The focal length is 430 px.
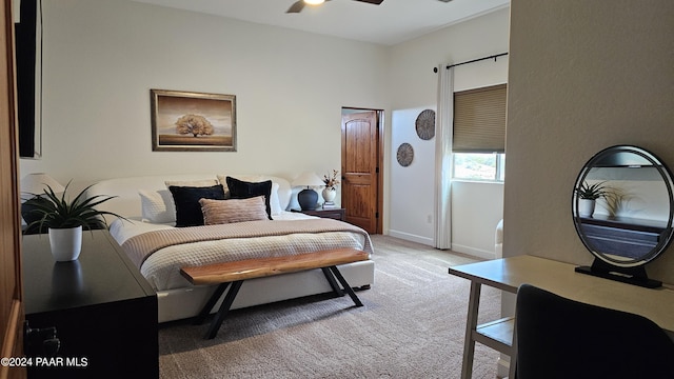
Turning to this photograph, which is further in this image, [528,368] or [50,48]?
[50,48]

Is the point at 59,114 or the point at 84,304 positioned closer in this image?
the point at 84,304

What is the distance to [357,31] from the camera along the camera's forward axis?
5875mm

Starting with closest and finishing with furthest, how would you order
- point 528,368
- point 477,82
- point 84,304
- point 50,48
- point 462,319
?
point 84,304 → point 528,368 → point 462,319 → point 50,48 → point 477,82

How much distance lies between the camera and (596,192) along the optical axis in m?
2.02

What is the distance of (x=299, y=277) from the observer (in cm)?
364

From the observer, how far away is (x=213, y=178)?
522 centimetres

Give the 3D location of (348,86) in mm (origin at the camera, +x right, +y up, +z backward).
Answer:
(163, 1516, -6363)

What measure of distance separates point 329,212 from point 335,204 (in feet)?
1.71

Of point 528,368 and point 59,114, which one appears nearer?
point 528,368

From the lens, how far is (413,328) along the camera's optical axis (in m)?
3.18

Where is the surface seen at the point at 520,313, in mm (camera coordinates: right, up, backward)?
(595, -400, -1395)

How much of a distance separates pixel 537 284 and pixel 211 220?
10.1 feet

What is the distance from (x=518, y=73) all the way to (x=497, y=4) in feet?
9.61

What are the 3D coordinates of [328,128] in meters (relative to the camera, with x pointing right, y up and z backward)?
(-0.13, 0.88, -6.26)

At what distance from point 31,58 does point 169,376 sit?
1810 millimetres

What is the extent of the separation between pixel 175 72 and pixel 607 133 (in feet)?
15.0

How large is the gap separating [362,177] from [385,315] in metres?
3.75

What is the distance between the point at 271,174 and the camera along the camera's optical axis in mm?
5828

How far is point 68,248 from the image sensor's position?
1622mm

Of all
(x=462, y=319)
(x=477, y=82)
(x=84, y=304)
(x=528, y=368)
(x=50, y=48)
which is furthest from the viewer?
(x=477, y=82)

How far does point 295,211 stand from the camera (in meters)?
5.58

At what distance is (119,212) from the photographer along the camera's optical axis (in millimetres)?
4594
